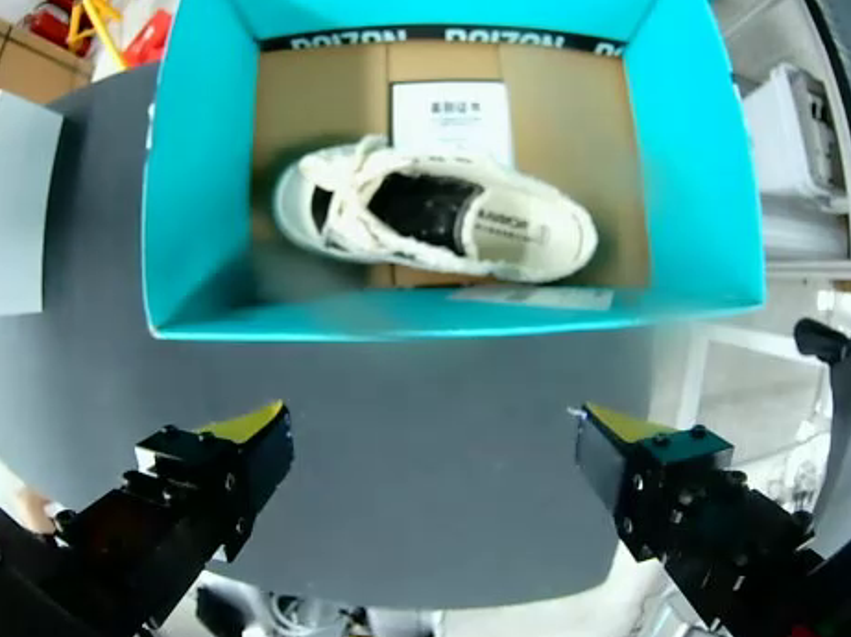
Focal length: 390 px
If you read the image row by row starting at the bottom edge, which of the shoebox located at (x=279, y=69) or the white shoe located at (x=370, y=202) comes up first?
the white shoe
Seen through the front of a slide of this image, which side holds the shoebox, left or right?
left
